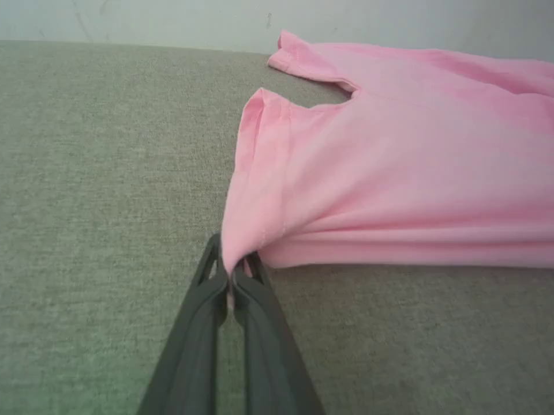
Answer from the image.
Which is at less depth: the garment at (420, 190) or the point at (68, 72)? -> garment at (420, 190)
Which has the larger distance to the camera, the point at (170, 76) or the point at (506, 380)? -> point at (170, 76)
Find the distance between the garment at (420, 190) and the point at (68, 72). (in centimetres) Leave out the unit. -> 26.7
how far is it the point at (170, 76) to the point at (378, 365)
(in centimetres) Leave out the unit. -> 24.6
I need to know which is nearer the camera, the point at (378, 365) or the point at (449, 207). -> point at (378, 365)
what is distance between the point at (197, 58) and the point at (506, 380)
(in centimetres) Leave out the unit. -> 31.1
Estimate the camera's range to the point at (234, 63). (in centimetres) Leave out the unit. -> 26.6
What distance separates the point at (197, 58) from the camera? (in centimetres) Leave out the unit. -> 26.3
